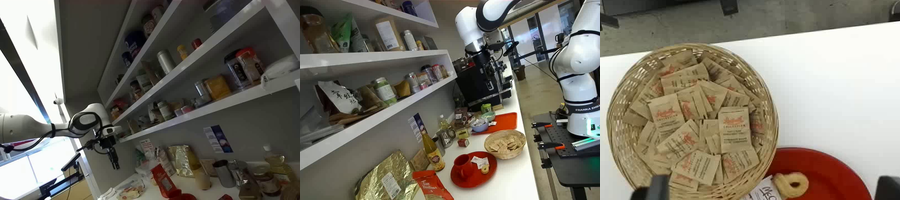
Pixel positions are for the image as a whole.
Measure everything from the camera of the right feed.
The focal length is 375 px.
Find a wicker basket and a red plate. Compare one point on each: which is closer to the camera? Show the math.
Wicker basket: at (619, 117), depth ≈ 52.6 cm
Red plate: at (847, 195), depth ≈ 59.1 cm
Comparison: 52.6 < 59.1
Answer: wicker basket
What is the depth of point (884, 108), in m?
0.559
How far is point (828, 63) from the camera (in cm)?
54.6
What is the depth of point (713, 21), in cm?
154.7
